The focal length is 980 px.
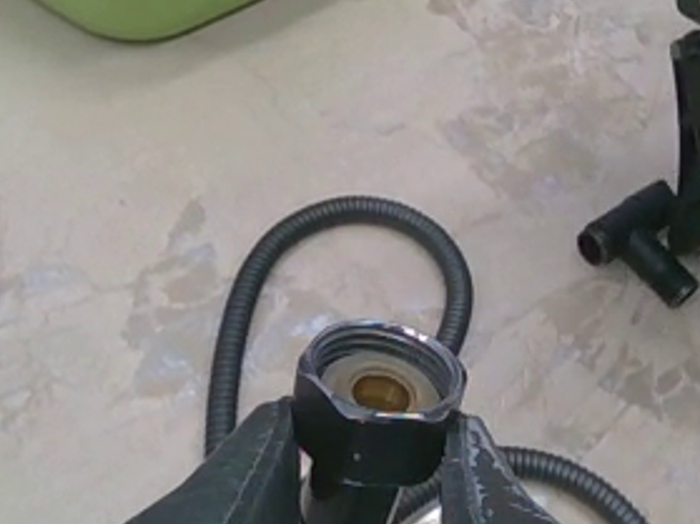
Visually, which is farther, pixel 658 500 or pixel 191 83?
pixel 191 83

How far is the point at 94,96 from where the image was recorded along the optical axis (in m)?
0.552

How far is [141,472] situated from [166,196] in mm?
154

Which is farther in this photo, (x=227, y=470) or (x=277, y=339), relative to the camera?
(x=277, y=339)

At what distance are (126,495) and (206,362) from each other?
0.072 m

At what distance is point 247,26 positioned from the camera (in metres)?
0.603

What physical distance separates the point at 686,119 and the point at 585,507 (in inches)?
7.46

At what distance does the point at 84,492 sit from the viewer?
41.4 centimetres

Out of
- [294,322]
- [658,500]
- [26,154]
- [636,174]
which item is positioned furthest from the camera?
[636,174]

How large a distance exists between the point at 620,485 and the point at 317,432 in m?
0.342

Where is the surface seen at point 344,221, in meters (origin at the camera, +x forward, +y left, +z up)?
(0.514, 0.002, 0.021)

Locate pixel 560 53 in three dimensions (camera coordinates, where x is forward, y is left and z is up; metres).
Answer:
(0.623, -0.136, 0.134)

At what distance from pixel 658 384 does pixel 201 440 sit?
0.223 metres

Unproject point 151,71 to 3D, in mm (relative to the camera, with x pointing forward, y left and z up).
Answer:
(570, 113, 109)

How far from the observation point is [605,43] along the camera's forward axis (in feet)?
2.088

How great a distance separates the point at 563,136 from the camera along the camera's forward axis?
1.891ft

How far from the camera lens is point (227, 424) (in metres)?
0.429

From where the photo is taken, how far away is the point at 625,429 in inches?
18.09

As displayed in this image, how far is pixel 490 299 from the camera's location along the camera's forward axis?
1.630ft

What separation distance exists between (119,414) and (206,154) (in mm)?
162

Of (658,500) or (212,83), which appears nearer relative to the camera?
(658,500)

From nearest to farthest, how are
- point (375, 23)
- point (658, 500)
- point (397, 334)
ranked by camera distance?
1. point (397, 334)
2. point (658, 500)
3. point (375, 23)

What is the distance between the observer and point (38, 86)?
21.73 inches
